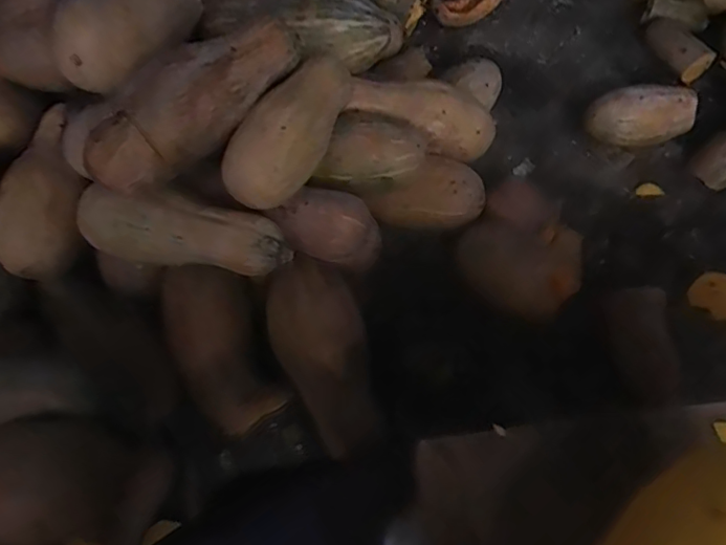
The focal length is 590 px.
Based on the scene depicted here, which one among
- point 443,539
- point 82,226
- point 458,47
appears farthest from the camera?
point 458,47

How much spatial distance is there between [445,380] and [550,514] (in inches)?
17.53

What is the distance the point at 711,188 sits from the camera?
1087mm

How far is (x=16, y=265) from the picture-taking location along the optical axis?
0.92 meters

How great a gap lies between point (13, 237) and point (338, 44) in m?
0.57

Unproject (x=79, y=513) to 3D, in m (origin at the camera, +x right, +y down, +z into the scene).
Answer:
(-0.331, 0.281, 0.700)

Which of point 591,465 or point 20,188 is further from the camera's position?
point 20,188

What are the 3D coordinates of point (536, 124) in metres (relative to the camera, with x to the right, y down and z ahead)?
(0.365, -0.311, 1.221)

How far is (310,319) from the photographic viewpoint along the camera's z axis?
80.9 cm

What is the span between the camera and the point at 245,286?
0.84 metres

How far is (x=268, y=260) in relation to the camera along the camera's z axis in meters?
0.82

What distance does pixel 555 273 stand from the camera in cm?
88.7

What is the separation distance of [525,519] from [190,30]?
828 mm

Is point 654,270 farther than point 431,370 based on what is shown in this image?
Yes

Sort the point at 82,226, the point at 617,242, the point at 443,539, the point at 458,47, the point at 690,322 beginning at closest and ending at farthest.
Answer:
the point at 443,539, the point at 82,226, the point at 690,322, the point at 617,242, the point at 458,47

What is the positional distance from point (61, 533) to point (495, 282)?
651mm

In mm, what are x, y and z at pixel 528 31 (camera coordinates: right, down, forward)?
(394, -572, 1384)

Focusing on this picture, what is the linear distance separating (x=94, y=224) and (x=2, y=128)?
280mm

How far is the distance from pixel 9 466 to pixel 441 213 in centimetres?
67.5

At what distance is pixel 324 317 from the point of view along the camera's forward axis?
808mm

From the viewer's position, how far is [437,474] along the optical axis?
1.560ft

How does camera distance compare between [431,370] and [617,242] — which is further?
[617,242]

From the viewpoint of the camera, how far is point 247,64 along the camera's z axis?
0.79m
